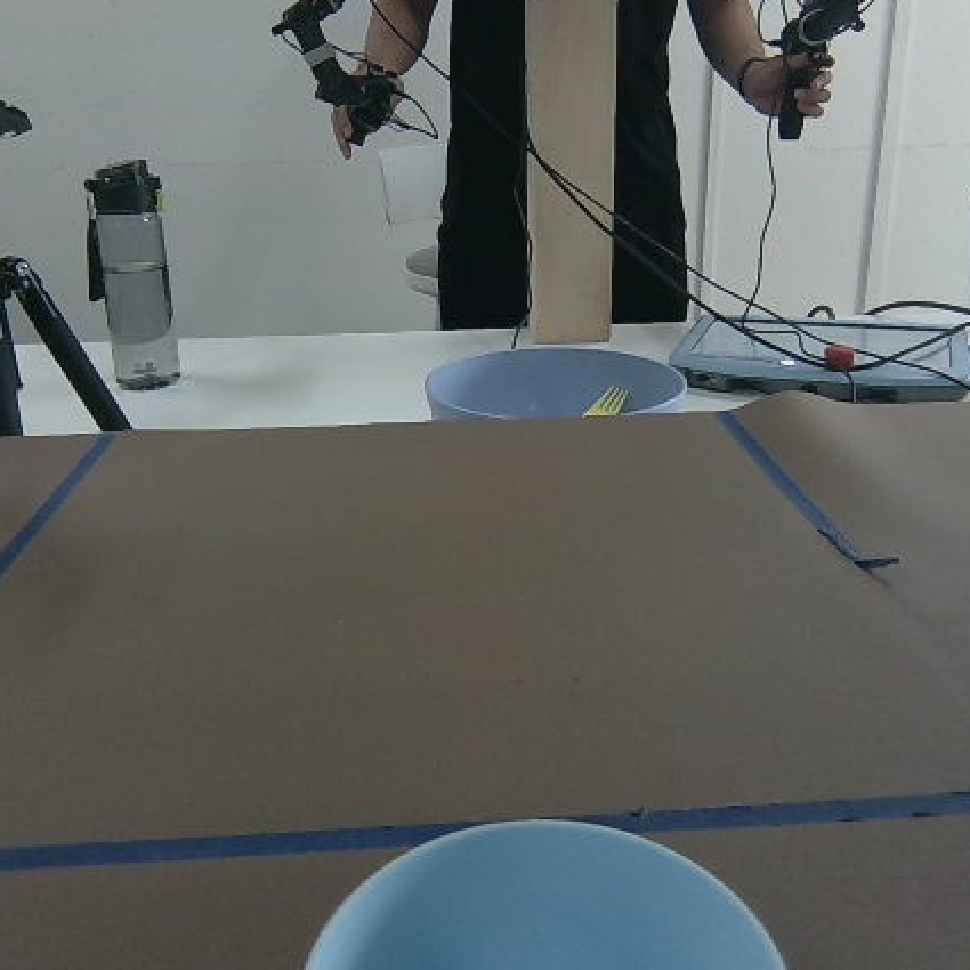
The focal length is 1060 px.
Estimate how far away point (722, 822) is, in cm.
32.8
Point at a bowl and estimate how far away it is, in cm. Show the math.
Pixel: (516, 384)
Edges: (425, 383), (685, 383)
Apparent span = 685 - 425 = 260 px
True span ≈ 19.8 cm
Depth = focal length * true span / apparent span = 1060 * 19.8 / 260 = 80.7 cm
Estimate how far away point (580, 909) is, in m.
0.201
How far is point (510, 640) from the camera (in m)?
0.434
